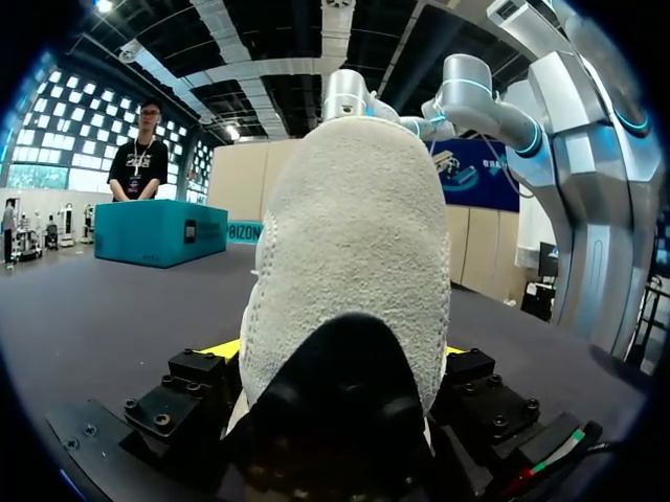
Q: Is the spot at pixel (373,113) at a shallower depth than the spot at pixel (384,81)? Answer yes or no.
A: yes
Q: What's the spatial distance between the spot at pixel (458,105) and the spot at pixel (384,81)? Use a full sentence.
A: The 3D distance between the spot at pixel (458,105) and the spot at pixel (384,81) comes to 5.38 meters.
Q: Is the distance from the camera to the spot at pixel (148,238) smaller than the distance from the camera to the spot at pixel (180,126)? Answer yes or no.
A: yes
Q: What's the distance between the spot at pixel (148,238) and the spot at pixel (373,113)? Use a full sentence.
A: The distance of the spot at pixel (148,238) from the spot at pixel (373,113) is about 0.59 meters.
